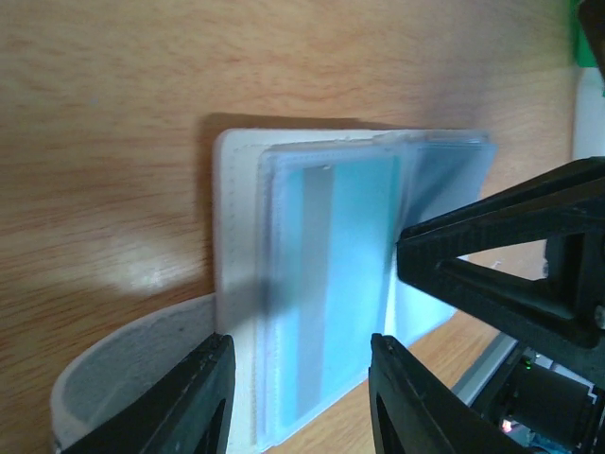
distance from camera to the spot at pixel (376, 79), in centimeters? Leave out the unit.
12.3
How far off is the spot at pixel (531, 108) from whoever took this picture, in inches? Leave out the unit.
9.8
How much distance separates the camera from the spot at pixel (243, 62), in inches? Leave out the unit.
3.4
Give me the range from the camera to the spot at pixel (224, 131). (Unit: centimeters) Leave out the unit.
8.5
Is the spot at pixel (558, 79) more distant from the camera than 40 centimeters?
Nope
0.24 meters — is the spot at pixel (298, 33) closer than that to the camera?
Yep
